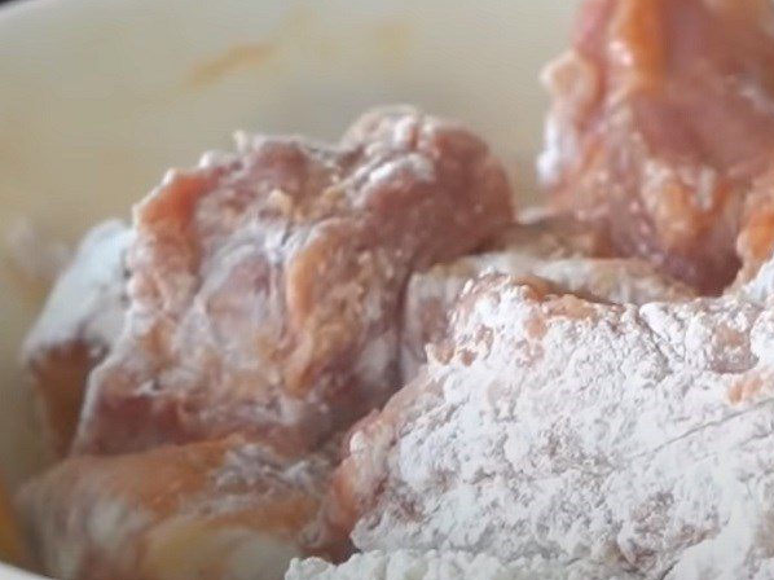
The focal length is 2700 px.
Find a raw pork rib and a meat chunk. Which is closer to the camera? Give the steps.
Raw pork rib: pixel (284, 280), depth ≈ 30.5 cm
Meat chunk: pixel (676, 433), depth ≈ 26.4 cm
Comparison: 26.4 < 30.5
Closer to the camera: meat chunk
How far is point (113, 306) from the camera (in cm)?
32.4
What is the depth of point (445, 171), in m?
0.322
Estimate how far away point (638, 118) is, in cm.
34.0
